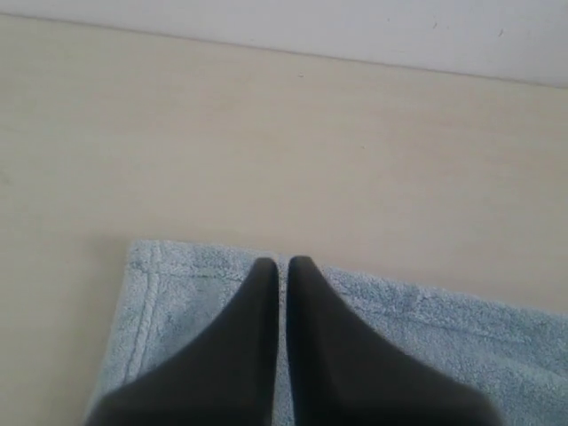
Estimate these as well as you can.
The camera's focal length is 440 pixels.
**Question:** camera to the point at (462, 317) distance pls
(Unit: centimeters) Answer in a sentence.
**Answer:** The z-distance from the camera to the point at (462, 317) is 27.2 centimeters.

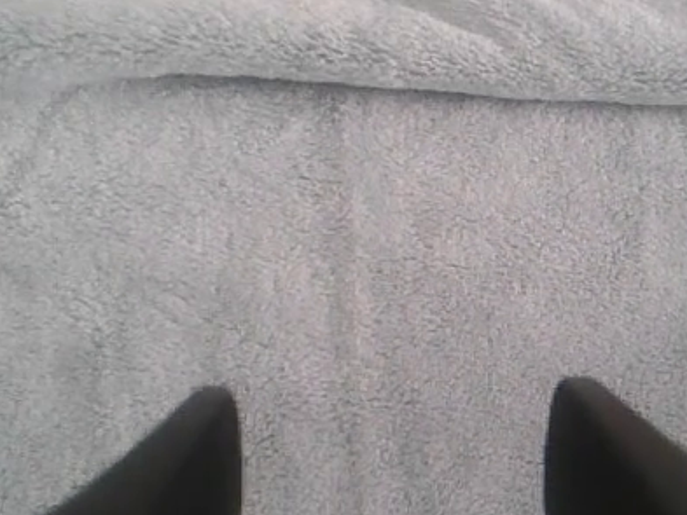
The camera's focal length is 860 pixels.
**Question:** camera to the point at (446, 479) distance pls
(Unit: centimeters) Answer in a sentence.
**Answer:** The z-distance from the camera to the point at (446, 479) is 23.4 centimeters.

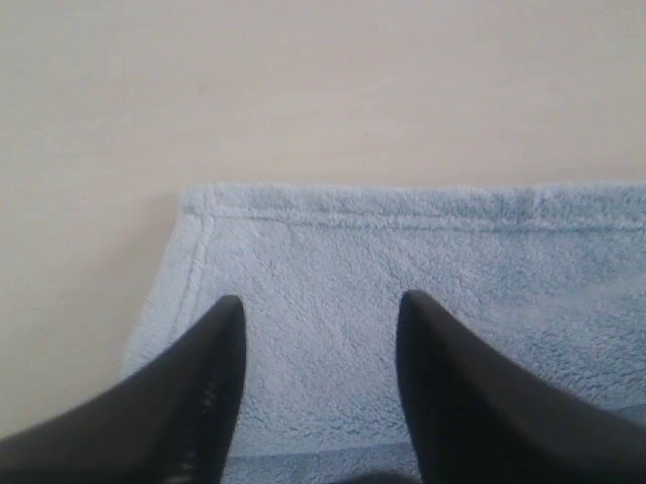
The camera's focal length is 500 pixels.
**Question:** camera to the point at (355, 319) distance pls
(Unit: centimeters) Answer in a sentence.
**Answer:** The z-distance from the camera to the point at (355, 319) is 23.5 centimeters.

